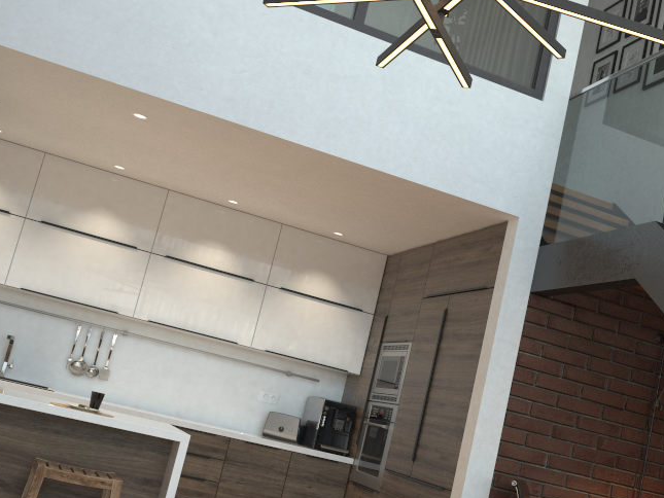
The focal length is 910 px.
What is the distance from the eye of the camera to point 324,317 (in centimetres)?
684

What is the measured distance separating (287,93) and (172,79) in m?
0.59

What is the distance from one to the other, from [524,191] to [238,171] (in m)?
1.73

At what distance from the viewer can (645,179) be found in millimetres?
4340

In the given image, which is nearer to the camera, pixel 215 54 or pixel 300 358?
pixel 215 54

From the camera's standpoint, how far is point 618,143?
15.3ft

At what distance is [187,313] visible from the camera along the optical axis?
21.5 ft

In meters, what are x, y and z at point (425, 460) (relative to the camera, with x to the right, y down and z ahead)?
(0.55, 1.25, 5.34)

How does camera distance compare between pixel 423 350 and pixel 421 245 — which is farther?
pixel 421 245

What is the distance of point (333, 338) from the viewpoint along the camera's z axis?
684 cm

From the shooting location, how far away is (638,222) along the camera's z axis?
169 inches

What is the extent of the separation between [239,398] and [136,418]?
2.03 m

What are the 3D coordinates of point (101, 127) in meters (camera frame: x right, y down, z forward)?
(-1.33, -0.70, 5.36)

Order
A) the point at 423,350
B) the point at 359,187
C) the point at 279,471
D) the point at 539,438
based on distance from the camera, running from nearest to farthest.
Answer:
the point at 539,438
the point at 359,187
the point at 423,350
the point at 279,471

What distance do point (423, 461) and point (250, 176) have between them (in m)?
2.02

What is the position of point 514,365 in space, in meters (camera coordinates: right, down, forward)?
(1.00, 0.64, 4.96)

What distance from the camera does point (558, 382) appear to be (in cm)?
503

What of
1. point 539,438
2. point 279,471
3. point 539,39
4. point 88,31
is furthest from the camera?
point 279,471

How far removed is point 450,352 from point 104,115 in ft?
7.89

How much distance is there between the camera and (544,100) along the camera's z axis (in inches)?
205

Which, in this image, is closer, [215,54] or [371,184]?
[215,54]

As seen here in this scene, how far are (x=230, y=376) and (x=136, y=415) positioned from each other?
98 centimetres

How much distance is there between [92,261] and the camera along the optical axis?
639 centimetres
